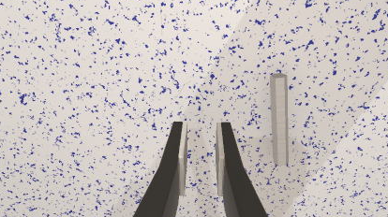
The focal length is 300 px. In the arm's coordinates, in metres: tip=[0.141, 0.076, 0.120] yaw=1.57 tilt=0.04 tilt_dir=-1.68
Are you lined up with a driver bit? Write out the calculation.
Driver bit: pixel (279, 118)
Where the gripper would land: (204, 114)
Gap right in the picture ≈ 0.037 m
Gap up in the picture ≈ 0.003 m
Picture right, in the arm's axes = (cos(yaw), sin(yaw)) = (cos(1.57), sin(1.57)) = (0.001, 1.000)
Picture up, in the arm's axes = (-sin(yaw), cos(yaw)) = (-1.000, 0.001)
Move = gap right × picture right + gap up × picture up = 0.037 × (0.001, 1.000) + 0.003 × (-1.000, 0.001) = (-0.003, 0.037) m
Goal = tip + move = (0.141, 0.076) + (-0.003, 0.037) = (0.138, 0.113) m
Distance to move = √((-0.003)² + 0.037²) = 0.037 m
Lined up (within 0.02 m)? 0.037 ≥ 0.02, so no
